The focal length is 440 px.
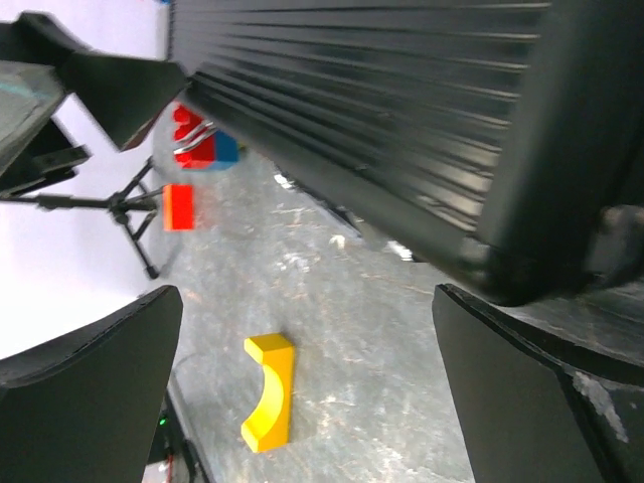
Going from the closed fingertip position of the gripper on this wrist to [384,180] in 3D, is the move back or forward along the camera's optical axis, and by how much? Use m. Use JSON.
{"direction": "back", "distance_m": 0.039}

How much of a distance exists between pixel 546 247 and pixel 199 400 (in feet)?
1.59

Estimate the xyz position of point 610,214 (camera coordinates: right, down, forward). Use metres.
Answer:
(0.056, -0.005, 0.085)

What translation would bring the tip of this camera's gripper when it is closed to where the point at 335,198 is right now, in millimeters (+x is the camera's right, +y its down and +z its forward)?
(9, -30, -18)

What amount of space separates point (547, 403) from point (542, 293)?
0.84 inches

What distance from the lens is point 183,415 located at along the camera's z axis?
0.56 m

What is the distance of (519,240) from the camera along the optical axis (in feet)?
0.27

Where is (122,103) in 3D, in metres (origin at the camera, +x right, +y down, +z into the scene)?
(-0.125, -0.086, 0.267)

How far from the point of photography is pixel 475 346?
0.11 meters

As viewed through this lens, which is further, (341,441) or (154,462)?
(154,462)

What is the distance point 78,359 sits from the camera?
8.2 cm

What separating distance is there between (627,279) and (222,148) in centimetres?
27.9

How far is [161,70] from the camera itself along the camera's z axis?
25.2cm

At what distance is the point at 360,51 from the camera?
11.7 cm

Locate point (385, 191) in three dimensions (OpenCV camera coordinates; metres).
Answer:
(0.016, -0.012, 0.109)

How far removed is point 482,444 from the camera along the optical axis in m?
0.11

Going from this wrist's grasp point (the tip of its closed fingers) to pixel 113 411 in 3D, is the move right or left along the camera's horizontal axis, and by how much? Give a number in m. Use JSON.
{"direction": "left", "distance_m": 0.042}

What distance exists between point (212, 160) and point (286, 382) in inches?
6.77

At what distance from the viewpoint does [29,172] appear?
231 mm

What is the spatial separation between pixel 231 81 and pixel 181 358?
0.45 meters

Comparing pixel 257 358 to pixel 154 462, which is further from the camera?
pixel 154 462

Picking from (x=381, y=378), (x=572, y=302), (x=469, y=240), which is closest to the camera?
(x=469, y=240)

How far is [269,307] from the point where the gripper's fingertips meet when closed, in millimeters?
181

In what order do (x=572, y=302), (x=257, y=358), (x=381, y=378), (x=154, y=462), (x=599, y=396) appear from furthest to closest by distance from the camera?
(x=154, y=462)
(x=257, y=358)
(x=381, y=378)
(x=572, y=302)
(x=599, y=396)

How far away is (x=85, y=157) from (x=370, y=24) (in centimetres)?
23.0

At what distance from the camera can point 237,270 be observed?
14.78 inches

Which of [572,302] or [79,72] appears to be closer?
[572,302]
